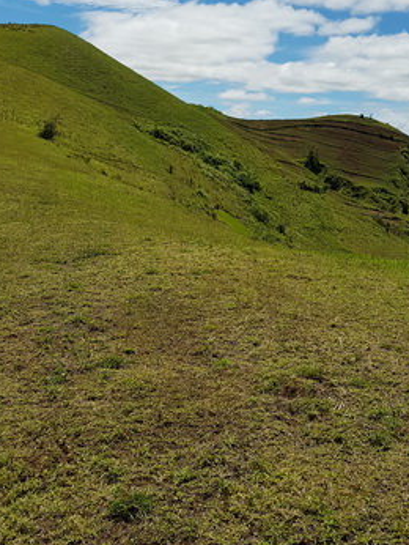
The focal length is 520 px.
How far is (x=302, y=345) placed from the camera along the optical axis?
1566 cm

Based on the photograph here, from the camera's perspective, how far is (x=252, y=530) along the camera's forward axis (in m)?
9.07

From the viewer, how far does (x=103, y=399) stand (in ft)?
42.5

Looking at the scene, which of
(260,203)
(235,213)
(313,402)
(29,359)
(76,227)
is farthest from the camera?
(260,203)

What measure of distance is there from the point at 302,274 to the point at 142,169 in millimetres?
34596

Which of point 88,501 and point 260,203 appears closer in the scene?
point 88,501

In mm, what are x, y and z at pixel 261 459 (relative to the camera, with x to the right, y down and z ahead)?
(1184, 3740, 10788)

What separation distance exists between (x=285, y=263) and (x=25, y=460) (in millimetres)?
16459

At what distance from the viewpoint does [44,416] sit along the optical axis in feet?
40.4

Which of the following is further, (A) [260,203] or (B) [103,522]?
(A) [260,203]

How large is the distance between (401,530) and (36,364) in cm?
999

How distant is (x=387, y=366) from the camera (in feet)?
47.1

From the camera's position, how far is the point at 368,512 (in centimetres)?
925

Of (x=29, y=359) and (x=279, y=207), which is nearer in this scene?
(x=29, y=359)

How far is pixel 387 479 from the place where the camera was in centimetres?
1003

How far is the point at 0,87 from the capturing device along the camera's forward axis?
62820mm

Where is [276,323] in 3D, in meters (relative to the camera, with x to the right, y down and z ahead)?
(2.42, 1.67, 17.39)

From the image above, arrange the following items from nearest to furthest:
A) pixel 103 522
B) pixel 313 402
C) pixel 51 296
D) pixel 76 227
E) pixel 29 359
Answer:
pixel 103 522 < pixel 313 402 < pixel 29 359 < pixel 51 296 < pixel 76 227

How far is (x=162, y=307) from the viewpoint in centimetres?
1866

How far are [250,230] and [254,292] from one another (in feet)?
113

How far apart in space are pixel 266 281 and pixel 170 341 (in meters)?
6.94

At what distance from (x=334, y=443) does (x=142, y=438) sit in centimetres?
410

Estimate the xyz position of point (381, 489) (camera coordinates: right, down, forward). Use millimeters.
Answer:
(3300, 3983, 9806)
